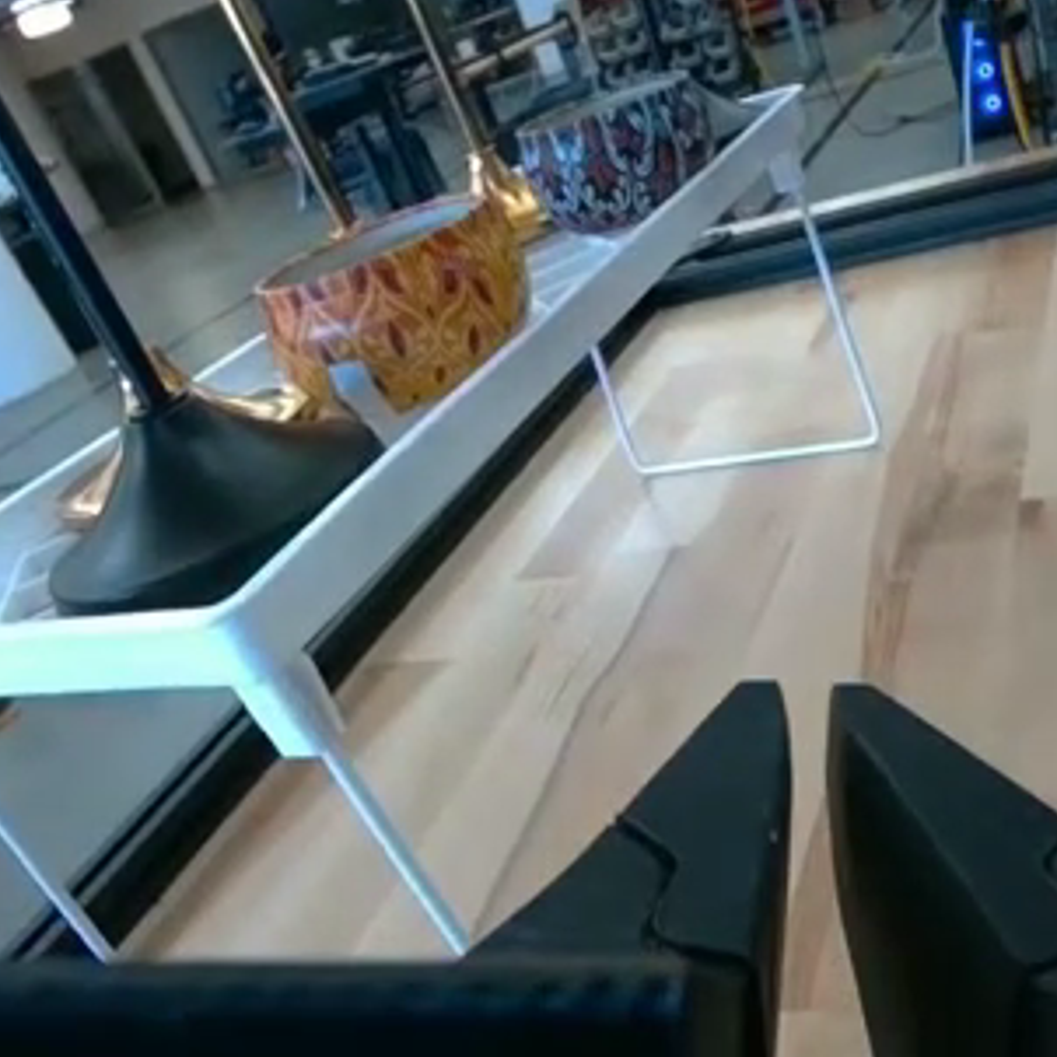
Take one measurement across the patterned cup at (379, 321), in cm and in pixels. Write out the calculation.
Actual size ≈ 6.1 cm
Edge pixels: (280, 367), (522, 257)
Apparent size = sqrt((522 - 280)^2 + (367 - 257)^2) = 266 px
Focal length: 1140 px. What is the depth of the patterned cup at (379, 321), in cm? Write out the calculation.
Distance from the camera = focal length * actual size / apparent size = 1140 * 6.1 / 266 = 26.1 cm
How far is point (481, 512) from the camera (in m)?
0.610
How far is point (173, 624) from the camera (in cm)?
18.1
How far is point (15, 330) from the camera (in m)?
3.673
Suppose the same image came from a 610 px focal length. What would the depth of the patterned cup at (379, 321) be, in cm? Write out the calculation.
Distance from the camera = focal length * actual size / apparent size = 610 * 6.1 / 266 = 14.0 cm
